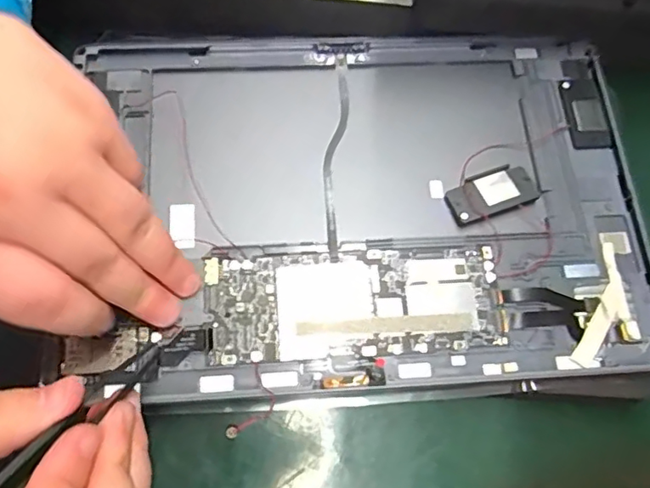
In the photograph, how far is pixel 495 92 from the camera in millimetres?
279

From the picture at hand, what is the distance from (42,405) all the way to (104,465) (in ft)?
0.087

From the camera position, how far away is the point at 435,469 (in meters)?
0.238

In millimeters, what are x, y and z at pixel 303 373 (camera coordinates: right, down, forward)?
(-9, 53, 226)

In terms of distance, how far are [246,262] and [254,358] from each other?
0.041m

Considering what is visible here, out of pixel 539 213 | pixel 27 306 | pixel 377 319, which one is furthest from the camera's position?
pixel 539 213

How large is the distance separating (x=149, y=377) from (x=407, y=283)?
0.113 m

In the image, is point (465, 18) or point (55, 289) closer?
point (55, 289)

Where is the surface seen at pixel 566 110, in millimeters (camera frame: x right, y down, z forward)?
(117, -65, 275)

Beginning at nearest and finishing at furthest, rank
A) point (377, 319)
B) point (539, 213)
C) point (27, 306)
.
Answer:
point (27, 306) → point (377, 319) → point (539, 213)

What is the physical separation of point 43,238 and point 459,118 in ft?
0.631

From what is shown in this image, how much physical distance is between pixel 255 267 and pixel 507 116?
0.471 feet

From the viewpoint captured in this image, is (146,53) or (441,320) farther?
(146,53)

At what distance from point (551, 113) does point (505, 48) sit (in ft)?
0.138

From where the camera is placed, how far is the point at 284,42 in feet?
0.890

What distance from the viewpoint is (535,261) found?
0.249 metres

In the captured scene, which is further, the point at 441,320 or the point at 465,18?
the point at 465,18

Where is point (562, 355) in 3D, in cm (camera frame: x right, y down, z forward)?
(9.9, 4.7, 23.6)

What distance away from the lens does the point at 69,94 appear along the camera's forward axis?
17.6 centimetres

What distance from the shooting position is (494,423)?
24.6 cm

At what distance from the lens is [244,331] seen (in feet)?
0.753

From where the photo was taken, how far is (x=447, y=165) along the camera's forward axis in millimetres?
264

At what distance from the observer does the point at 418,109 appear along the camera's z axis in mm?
274
